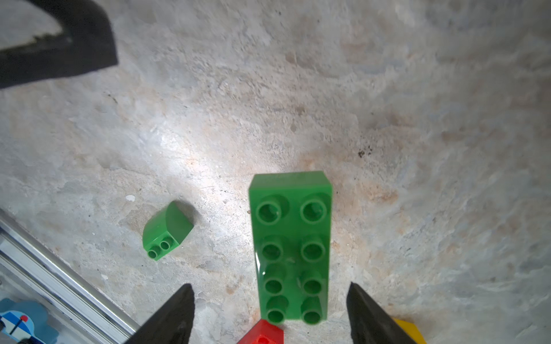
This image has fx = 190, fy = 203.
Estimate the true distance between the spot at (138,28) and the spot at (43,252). 25.6 centimeters
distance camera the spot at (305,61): 14.4 centimeters
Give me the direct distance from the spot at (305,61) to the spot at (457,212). 17.8 centimeters
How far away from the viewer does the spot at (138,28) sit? 14.6 centimeters
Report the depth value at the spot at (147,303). 23.4 centimeters
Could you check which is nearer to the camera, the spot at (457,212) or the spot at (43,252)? The spot at (457,212)
